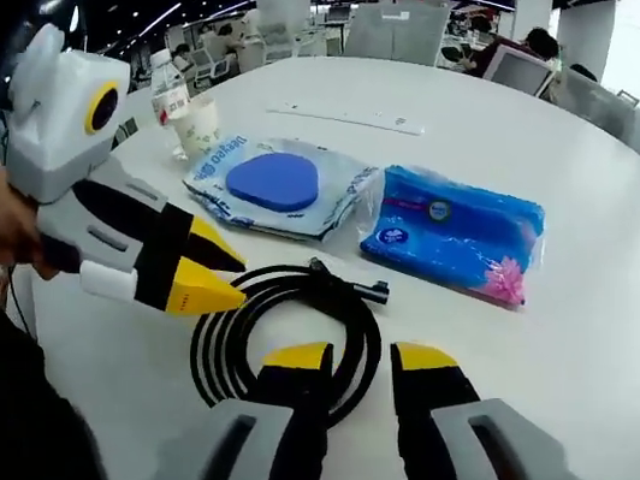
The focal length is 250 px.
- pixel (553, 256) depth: 16.9cm
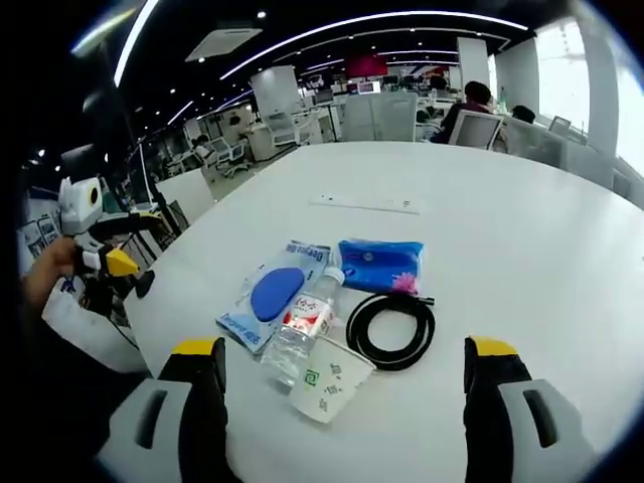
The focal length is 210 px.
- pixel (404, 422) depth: 17.6cm
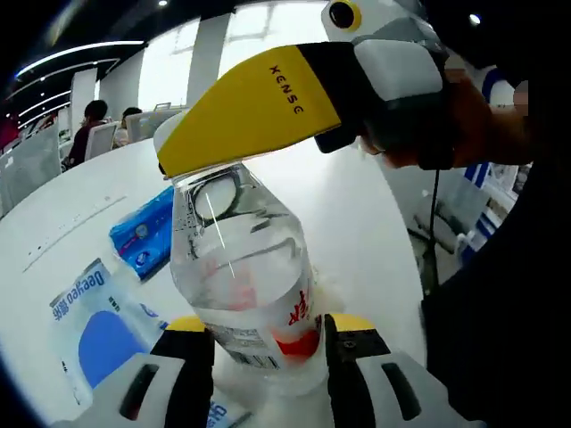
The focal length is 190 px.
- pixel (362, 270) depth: 24.5cm
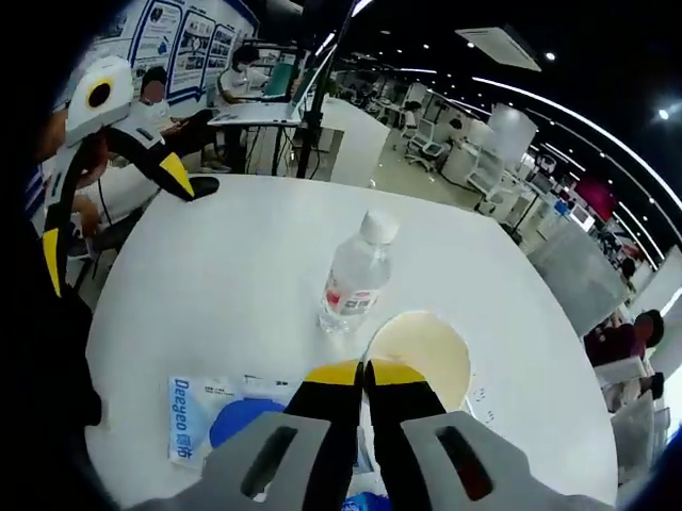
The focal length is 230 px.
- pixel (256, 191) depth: 47.3cm
